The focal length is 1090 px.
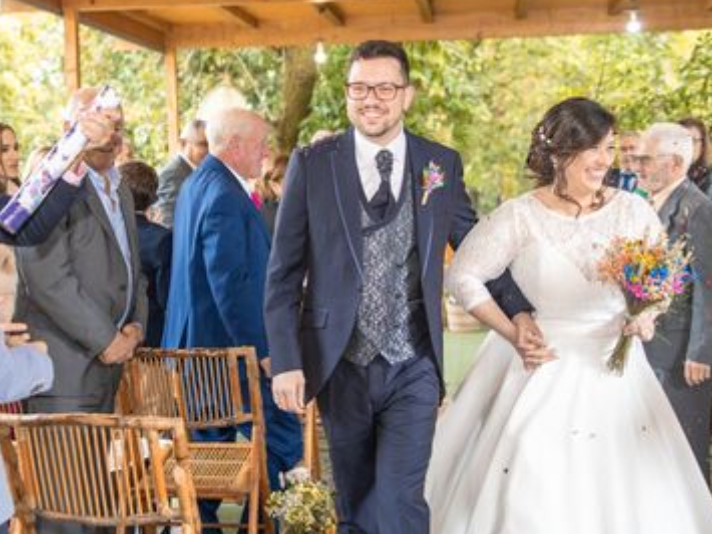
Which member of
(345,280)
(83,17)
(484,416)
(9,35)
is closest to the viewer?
(345,280)

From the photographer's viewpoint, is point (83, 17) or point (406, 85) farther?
point (83, 17)

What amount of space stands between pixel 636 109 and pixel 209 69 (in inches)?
249

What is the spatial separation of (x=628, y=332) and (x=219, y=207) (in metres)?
1.93

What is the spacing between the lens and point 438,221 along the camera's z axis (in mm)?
3440

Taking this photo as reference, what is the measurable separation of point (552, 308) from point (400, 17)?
31.8 feet

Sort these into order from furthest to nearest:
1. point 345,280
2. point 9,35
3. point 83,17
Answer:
point 9,35
point 83,17
point 345,280

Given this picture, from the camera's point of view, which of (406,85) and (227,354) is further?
(227,354)

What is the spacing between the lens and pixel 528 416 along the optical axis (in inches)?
144

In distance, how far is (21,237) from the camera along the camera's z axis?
3.45m

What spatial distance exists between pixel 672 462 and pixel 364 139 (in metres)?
1.52

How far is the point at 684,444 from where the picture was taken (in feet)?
12.6

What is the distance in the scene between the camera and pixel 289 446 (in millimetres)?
5407

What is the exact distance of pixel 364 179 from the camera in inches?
136

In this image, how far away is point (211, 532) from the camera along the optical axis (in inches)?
208

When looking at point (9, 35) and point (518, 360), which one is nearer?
point (518, 360)

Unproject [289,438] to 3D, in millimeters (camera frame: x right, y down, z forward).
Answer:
(-328, 845, 5410)

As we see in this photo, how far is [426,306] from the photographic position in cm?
340

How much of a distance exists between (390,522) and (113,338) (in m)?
1.27

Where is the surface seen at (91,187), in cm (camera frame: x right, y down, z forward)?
(-95, -28, 388)

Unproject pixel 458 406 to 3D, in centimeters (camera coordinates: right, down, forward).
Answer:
(37, 51, 403)

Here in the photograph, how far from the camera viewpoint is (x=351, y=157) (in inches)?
135

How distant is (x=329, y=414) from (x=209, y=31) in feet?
34.2
